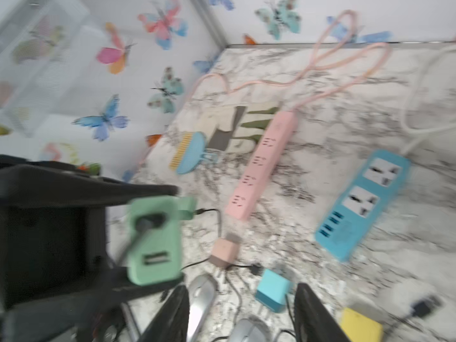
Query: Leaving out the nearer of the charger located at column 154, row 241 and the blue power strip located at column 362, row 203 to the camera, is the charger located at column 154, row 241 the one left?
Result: no
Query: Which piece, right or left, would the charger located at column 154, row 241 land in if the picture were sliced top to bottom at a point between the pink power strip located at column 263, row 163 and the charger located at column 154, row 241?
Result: left
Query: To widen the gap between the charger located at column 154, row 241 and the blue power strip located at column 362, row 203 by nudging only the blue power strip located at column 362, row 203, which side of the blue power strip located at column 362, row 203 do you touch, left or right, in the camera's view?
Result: left
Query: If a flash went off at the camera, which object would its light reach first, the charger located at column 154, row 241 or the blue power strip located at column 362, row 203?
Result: the charger
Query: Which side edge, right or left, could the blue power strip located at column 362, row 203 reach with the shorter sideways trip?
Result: right
